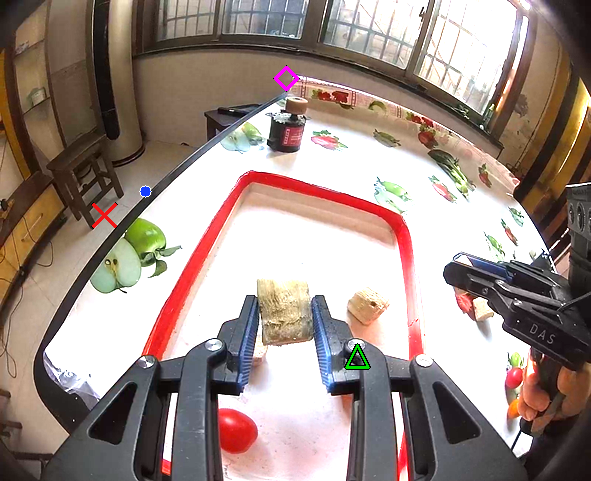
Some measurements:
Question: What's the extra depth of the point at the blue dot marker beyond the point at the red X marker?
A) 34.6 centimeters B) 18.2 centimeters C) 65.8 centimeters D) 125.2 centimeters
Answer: B

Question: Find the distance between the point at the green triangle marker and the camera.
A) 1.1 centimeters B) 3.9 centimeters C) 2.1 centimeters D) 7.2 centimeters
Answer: D

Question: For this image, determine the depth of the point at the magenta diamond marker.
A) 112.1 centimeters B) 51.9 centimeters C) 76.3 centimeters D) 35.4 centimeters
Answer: A

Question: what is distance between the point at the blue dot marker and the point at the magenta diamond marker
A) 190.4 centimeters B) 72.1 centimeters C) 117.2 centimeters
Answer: C

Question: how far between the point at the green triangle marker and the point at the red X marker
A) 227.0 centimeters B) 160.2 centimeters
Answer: B

